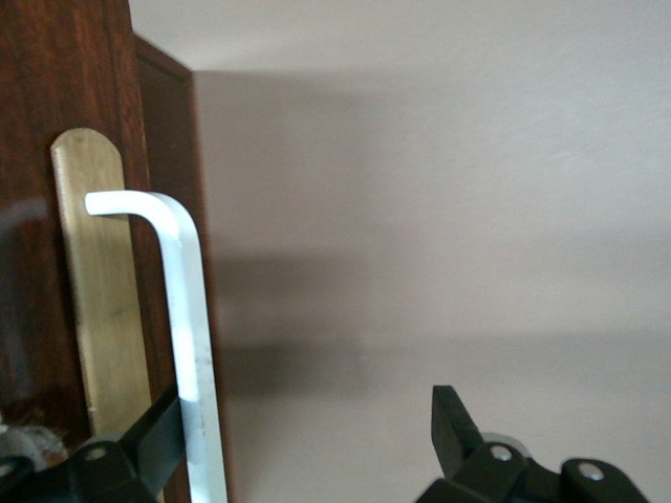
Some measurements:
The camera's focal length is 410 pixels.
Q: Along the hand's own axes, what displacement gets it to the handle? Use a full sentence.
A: The displacement from the fingertips to the handle in the end-effector frame is 4.2 cm to the left, 7.7 cm up and 3.2 cm back.
